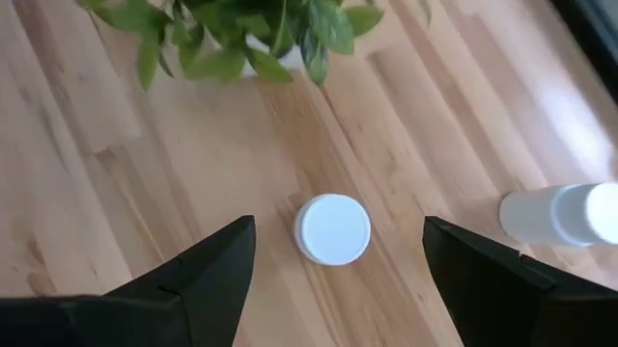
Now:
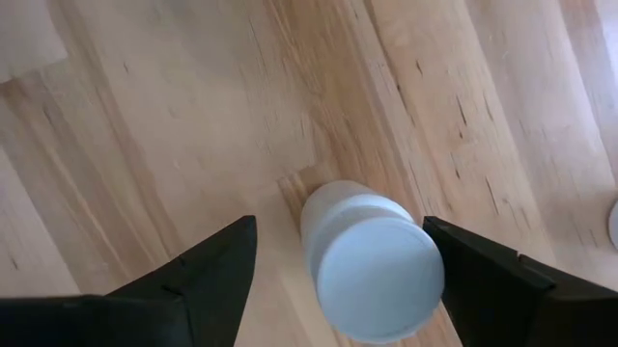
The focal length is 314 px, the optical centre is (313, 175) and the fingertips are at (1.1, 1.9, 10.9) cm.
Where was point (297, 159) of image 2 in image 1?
[287, 190]
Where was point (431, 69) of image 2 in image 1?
[368, 129]
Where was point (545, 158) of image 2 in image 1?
[449, 178]
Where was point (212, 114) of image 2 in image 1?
[233, 166]
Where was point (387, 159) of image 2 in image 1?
[346, 186]
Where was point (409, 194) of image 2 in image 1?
[363, 207]
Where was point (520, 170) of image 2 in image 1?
[434, 187]
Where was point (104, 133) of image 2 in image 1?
[162, 179]
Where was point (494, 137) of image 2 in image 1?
[414, 168]
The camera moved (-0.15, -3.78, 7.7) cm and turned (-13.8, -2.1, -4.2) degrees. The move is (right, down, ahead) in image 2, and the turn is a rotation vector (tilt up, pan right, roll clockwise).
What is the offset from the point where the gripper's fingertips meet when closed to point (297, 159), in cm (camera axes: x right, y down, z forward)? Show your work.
Match in image 1: (287, 190)
Lens distortion: small
With the camera's turn undone = (287, 190) rotated by (13.8, 2.1, 4.2) degrees = (300, 112)
Shift in y = 112 − 159 = -47 px
Pixels from centre = 112 − 175 = -63 px
Depth = (focal length × move down − pixels from centre × move ahead) / shift = (314 × (-3.78) − (-63) × 7.7) / (-47) = (-1186.92 − (-485.1)) / (-47) = -701.82 / (-47) = 14.9 cm
Right of the camera = (x − centre x) × depth / focal length = (297 − 313) × 14.9 / 314 = -0.8 cm
Down from the camera = (y − centre y) × depth / focal length = (159 − 175) × 14.9 / 314 = -0.8 cm
Offset = (right, down, depth) − fingertips = (-0.8, -0.8, 14.9) − (1.1, 1.9, 10.9) = (-1.9, -2.7, 4.0) cm
Between the fingers? no
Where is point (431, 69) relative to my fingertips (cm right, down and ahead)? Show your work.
Match in image 1: (368, 129)
Lens distortion: small
With the camera's turn undone = (368, 129) rotated by (13.8, 2.1, 4.2) degrees = (390, 52)
Shift in x = 390 − 431 = -41 px
Pixels from centre = 390 − 313 = 77 px
Depth = (focal length × move right − pixels from centre × move ahead) / shift = (314 × (-0.15) − 77 × 7.7) / (-41) = (-47.1 − 592.9) / (-41) = -640 / (-41) = 15.6 cm
Right of the camera = (x − centre x) × depth / focal length = (431 − 313) × 15.6 / 314 = 5.9 cm
Down from the camera = (y − centre y) × depth / focal length = (69 − 175) × 15.6 / 314 = -5.3 cm
Offset = (right, down, depth) − fingertips = (5.9, -5.3, 15.6) − (1.1, 1.9, 10.9) = (4.8, -7.2, 4.7) cm
Between the fingers? no
